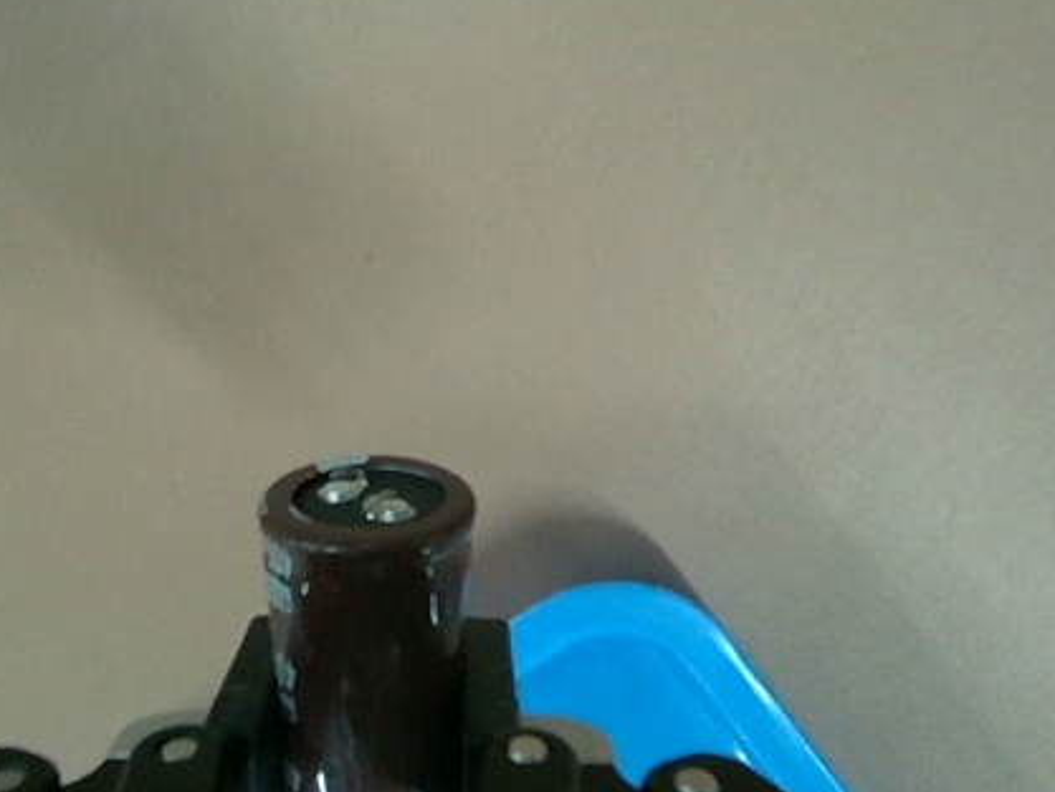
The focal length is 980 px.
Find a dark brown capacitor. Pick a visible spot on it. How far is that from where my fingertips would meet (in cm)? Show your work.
Where the fingertips would meet: pixel (376, 710), depth: about 16.4 cm
Dark brown capacitor: pixel (365, 537), depth: about 12.4 cm
Ahead = object depth - fingertip depth = 12.4 - 16.4 = -4.0 cm
Right of the fingertips: about 0.1 cm
Down from the fingertips: about -3.7 cm
Total distance = sqrt(ahead^2 + right^2 + down^2) = sqrt((-4.0)^2 + 0.1^2 + (-3.7)^2) = 5.4 cm
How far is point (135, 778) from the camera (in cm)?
11.3
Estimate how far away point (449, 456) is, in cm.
29.0
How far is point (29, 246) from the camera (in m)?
0.289
